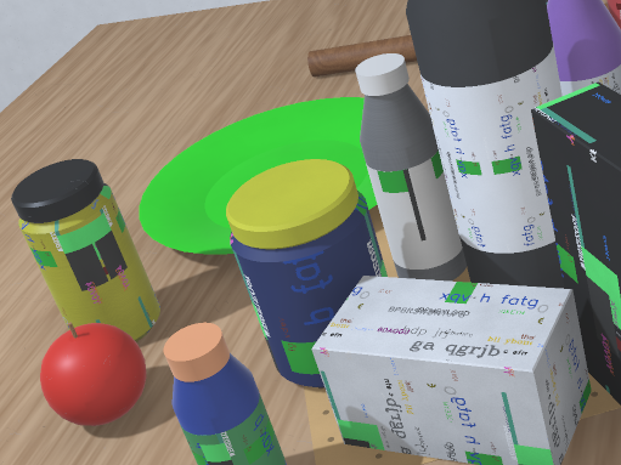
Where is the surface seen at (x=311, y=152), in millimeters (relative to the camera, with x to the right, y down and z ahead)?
(1, -66, 918)

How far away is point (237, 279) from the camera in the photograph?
0.789 meters

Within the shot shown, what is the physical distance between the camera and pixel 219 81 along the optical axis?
111.8 cm

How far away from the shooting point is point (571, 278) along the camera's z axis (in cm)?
57.3

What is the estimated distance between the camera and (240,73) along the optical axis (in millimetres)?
1122

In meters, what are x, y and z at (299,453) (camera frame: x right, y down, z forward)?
(-0.006, 0.122, 0.617)

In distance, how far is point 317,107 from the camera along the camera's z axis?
3.158 ft

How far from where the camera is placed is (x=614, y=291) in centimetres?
52.6

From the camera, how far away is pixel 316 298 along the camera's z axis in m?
0.617

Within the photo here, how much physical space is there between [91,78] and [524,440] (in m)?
0.813

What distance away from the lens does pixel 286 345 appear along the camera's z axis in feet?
2.110

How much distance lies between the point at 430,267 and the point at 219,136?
319 mm

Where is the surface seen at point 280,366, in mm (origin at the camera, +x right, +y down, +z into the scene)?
(-18, 79, 663)

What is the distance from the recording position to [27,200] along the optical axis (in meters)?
0.700
